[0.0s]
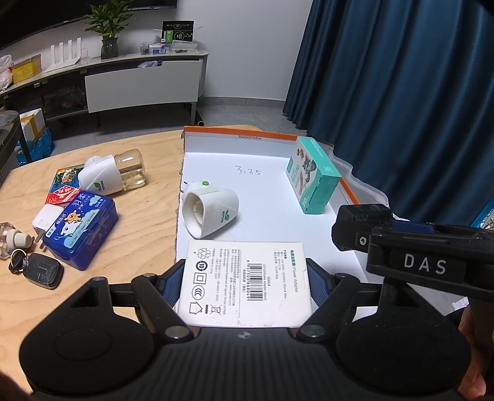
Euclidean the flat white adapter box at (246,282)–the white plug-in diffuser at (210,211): 0.12 m
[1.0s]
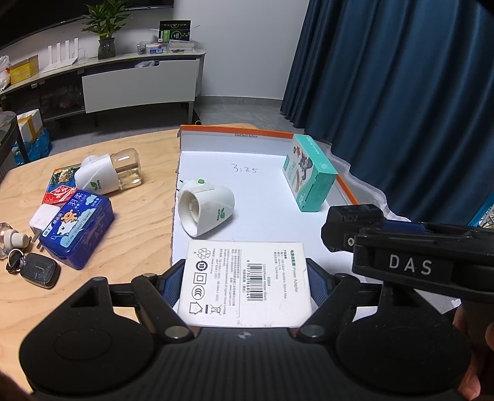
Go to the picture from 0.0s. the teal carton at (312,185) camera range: 0.28 m
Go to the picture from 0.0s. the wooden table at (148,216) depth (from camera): 0.26 m
